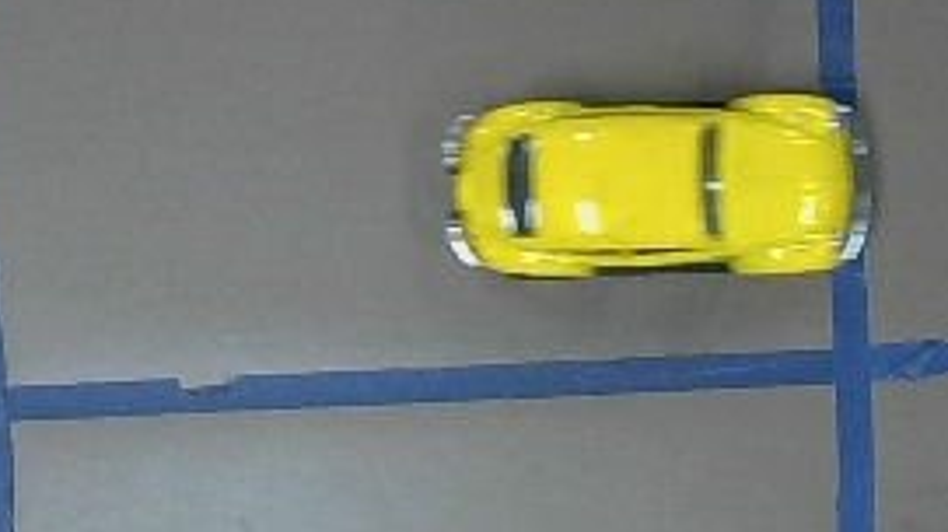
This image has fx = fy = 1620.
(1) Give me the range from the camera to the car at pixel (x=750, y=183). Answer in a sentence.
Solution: In this image, the depth of the car at pixel (x=750, y=183) is roughly 42.8 cm.
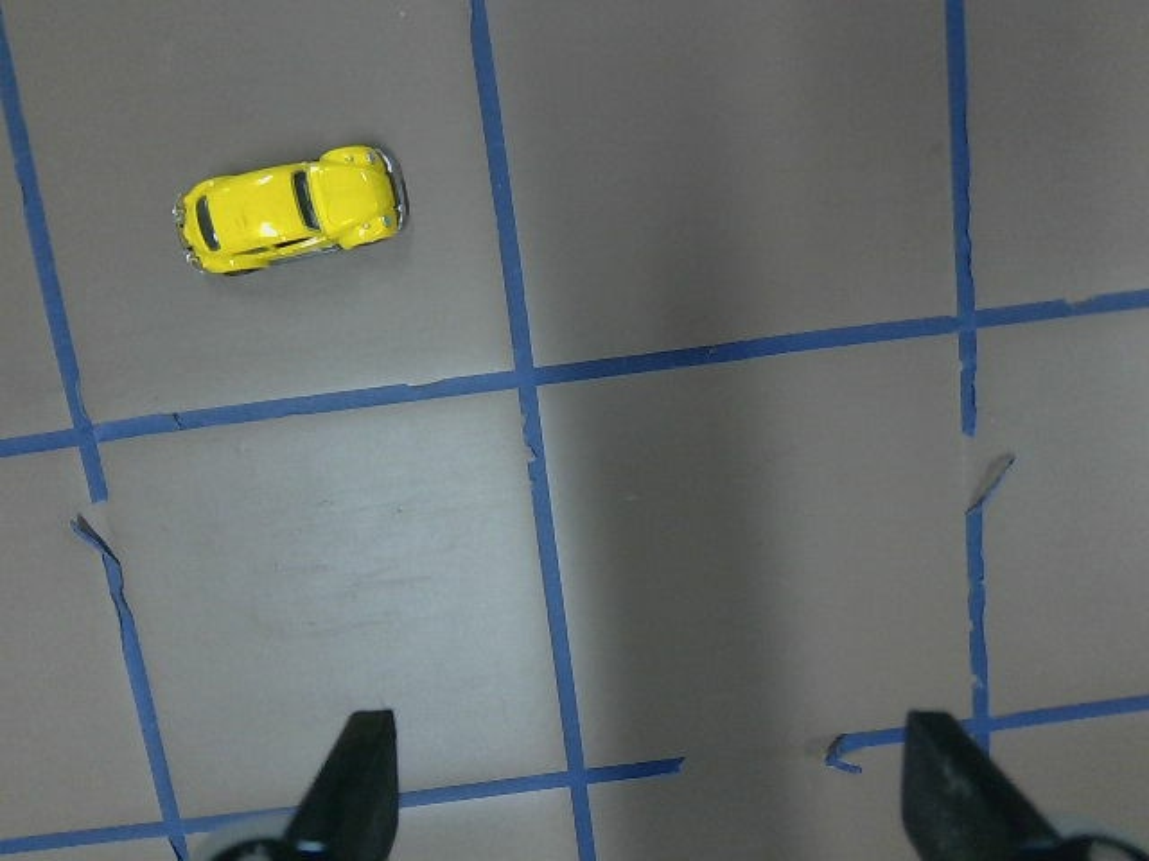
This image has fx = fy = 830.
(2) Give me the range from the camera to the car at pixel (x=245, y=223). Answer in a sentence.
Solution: In this image, the depth of the car at pixel (x=245, y=223) is roughly 40.5 cm.
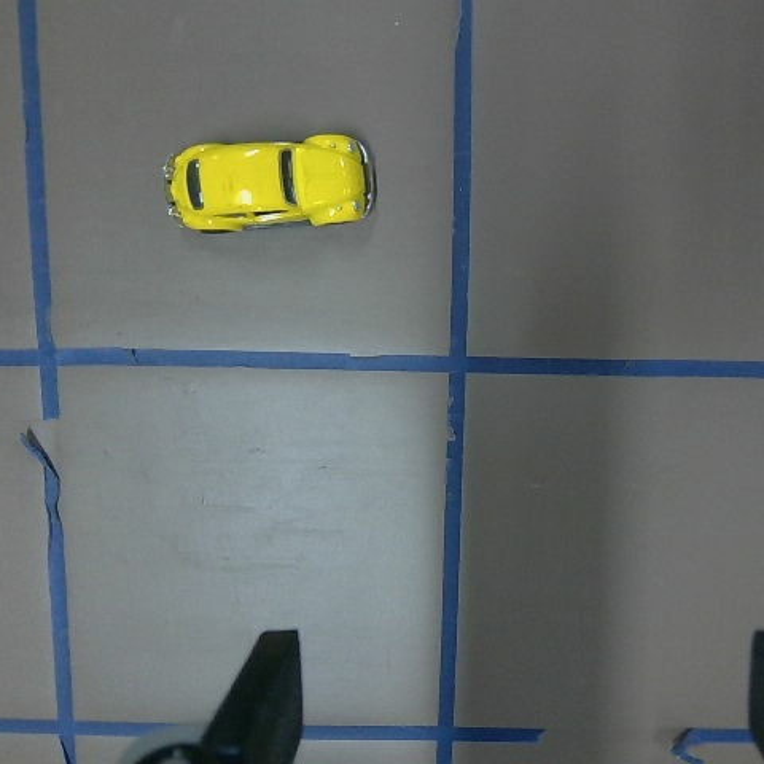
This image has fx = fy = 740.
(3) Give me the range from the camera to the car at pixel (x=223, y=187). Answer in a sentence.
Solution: In this image, the depth of the car at pixel (x=223, y=187) is roughly 39.3 cm.
